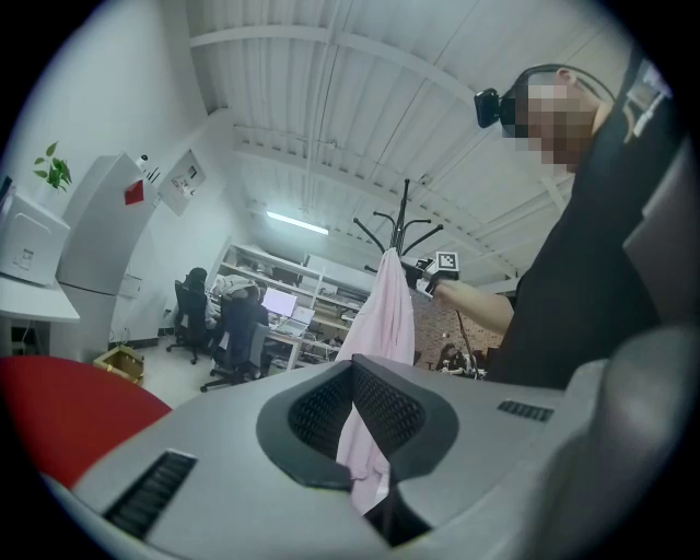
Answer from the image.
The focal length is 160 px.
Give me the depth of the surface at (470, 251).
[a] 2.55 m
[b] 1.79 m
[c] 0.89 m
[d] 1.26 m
[a]
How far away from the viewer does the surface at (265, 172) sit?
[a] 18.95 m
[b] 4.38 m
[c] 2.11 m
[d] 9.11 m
[c]
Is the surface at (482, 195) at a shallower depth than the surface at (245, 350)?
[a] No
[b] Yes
[a]
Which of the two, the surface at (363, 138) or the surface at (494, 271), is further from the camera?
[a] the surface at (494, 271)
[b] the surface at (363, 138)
[a]
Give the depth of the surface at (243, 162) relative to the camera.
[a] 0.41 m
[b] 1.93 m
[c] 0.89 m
[b]
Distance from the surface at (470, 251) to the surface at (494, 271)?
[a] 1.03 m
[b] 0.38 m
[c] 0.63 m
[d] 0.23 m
[a]
